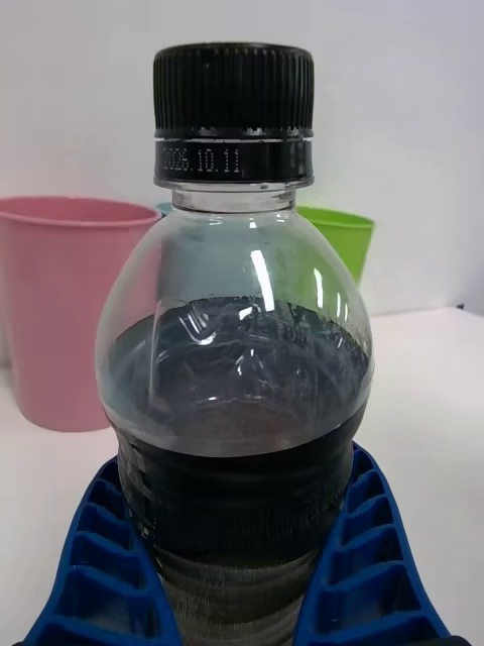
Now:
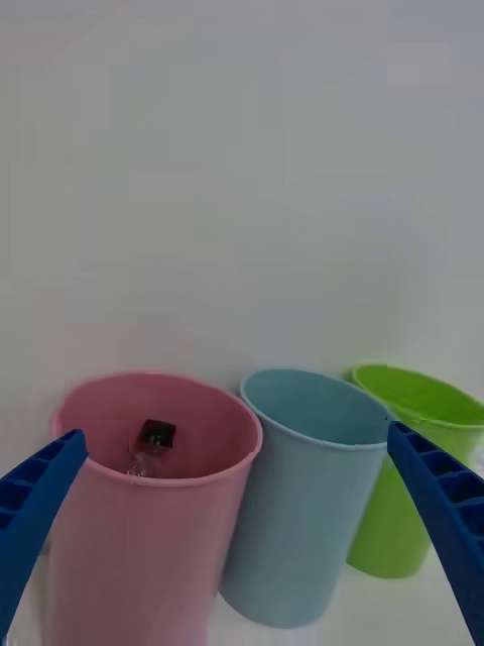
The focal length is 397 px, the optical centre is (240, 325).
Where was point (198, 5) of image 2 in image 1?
out of view
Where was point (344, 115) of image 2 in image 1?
out of view
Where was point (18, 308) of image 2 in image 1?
out of view
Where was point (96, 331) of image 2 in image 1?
[23, 161]
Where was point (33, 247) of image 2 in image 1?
out of view
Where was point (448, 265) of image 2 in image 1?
[349, 105]
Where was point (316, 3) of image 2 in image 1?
out of view
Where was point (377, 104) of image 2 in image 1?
out of view
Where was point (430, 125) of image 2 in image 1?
out of view
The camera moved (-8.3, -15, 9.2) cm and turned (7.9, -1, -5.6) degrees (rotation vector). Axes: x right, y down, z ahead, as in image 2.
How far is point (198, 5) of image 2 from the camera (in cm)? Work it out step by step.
Same point in image 1: out of view, so can't triangulate
Depth by eye ≈ 33.1 cm
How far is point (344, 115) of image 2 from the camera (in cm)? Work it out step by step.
Same point in image 1: out of view, so can't triangulate
Depth by eye ≈ 41.6 cm
